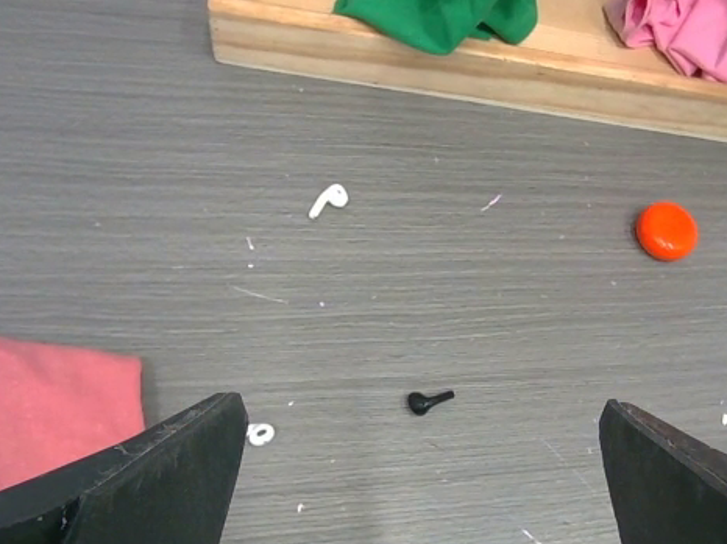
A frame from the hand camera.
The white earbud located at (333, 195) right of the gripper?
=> no
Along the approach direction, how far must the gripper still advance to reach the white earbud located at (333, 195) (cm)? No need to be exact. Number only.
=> 28
